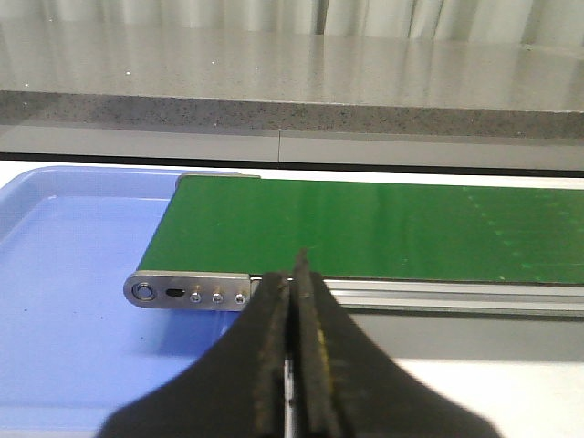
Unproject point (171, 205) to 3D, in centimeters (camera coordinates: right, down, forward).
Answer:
(-10.3, 0.6, 38.1)

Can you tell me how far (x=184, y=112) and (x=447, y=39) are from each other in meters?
0.848

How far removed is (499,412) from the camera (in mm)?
298

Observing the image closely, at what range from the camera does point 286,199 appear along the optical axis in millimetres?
400

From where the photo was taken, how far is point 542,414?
0.978ft

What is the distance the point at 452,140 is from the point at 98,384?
0.511 meters

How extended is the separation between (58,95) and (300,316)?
0.573 meters

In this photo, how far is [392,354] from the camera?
340 millimetres

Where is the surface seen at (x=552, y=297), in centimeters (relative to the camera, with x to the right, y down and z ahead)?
(17.9, 6.8, 31.0)

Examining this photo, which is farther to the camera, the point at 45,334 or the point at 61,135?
the point at 61,135

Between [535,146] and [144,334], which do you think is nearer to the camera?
[144,334]

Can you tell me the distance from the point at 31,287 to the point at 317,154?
14.93 inches

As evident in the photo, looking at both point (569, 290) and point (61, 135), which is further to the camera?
point (61, 135)

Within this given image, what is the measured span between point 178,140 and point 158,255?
1.057 feet

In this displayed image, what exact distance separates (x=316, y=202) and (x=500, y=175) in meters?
0.373

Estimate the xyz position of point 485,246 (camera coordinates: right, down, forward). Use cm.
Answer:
(14.8, 3.7, 34.4)

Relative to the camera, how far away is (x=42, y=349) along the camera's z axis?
32.1 centimetres

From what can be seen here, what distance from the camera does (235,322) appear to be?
0.089 m

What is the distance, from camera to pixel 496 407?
30.3 cm

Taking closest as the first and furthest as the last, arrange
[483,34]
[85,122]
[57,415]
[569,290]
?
[57,415] < [569,290] < [85,122] < [483,34]

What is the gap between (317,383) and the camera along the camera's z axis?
0.240 ft

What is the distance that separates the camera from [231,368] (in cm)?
7.1

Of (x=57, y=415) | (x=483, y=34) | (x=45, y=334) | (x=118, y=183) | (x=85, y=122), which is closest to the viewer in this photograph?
(x=57, y=415)
